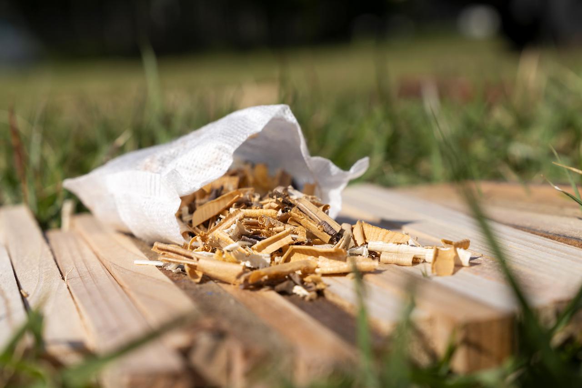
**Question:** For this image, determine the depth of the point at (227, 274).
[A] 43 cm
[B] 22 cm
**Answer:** B

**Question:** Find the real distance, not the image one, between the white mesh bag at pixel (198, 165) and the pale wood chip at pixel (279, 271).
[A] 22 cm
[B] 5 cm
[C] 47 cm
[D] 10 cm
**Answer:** B

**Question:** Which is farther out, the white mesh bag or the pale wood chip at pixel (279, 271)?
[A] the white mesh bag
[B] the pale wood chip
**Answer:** A

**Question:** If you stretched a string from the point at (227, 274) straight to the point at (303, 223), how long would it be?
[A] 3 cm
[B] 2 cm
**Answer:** A

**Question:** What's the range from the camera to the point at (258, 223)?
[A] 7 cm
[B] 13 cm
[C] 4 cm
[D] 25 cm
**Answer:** D

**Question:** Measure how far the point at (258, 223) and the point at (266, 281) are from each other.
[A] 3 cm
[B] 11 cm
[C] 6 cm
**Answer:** A

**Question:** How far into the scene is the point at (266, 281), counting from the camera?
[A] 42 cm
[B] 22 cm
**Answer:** B

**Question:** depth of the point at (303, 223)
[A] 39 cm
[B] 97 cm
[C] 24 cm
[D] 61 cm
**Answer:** C

